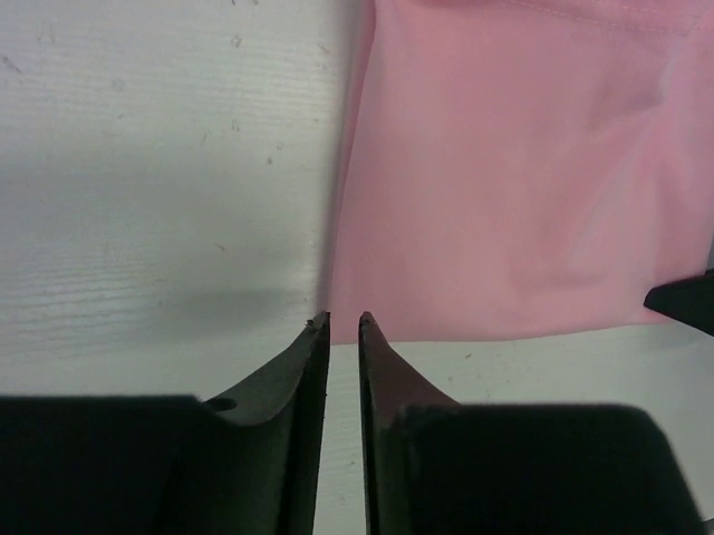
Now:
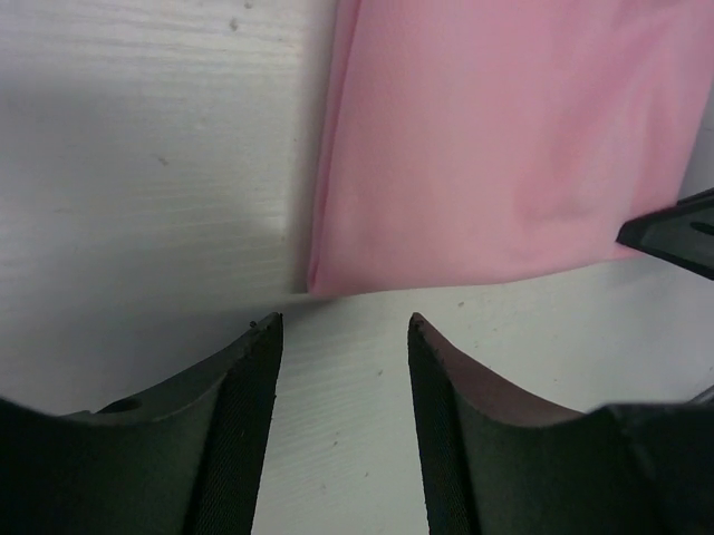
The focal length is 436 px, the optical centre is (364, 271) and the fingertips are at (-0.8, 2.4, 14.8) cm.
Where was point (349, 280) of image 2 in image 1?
[354, 329]
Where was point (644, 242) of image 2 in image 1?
[671, 308]
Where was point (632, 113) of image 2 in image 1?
[635, 192]
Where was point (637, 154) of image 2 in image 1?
[649, 227]
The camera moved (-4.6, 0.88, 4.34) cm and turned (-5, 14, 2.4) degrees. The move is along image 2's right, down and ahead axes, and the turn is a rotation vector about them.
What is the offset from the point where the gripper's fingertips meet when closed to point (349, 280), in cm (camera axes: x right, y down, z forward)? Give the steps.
Match in image 1: (354, 329)
Lens distortion: small
Without the rotation = (354, 329) rotated by (5, -14, -2.4) degrees = (247, 294)
Parallax in x = 247 - 349 = -102 px
Pixels from centre = 247 - 364 = -117 px
Depth = (focal length × move right - pixels from centre × move ahead) / parallax = (436 × (-4.6) - (-117) × 4.34) / (-102) = (-2005.6 - (-507.78)) / (-102) = -1497.82 / (-102) = 14.7 cm
Right of the camera = (x - centre x) × depth / focal length = (349 - 364) × 14.7 / 436 = -0.5 cm
Down from the camera = (y - centre y) × depth / focal length = (280 - 271) × 14.7 / 436 = 0.3 cm
Offset = (right, down, depth) - fingertips = (-0.5, 0.3, 14.7) - (-0.8, 2.4, 14.8) = (0.3, -2.1, -0.1) cm
Between the fingers? maybe
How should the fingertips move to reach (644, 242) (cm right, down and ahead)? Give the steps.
Match in image 1: (671, 308)
Lens distortion: small
Without the rotation = (671, 308) rotated by (5, -14, -2.4) degrees = (533, 258)
Parallax in x = 533 - 644 = -111 px
Pixels from centre = 533 - 364 = 169 px
Depth = (focal length × move right - pixels from centre × move ahead) / parallax = (436 × (-4.6) - 169 × 4.34) / (-111) = (-2005.6 - 733.46) / (-111) = -2739.06 / (-111) = 24.7 cm
Right of the camera ≈ 16.1 cm
Down from the camera ≈ -1.6 cm
Offset = (right, down, depth) - fingertips = (16.1, -1.6, 24.7) - (-0.8, 2.4, 14.8) = (16.9, -4.0, 9.9) cm
Between the fingers? no
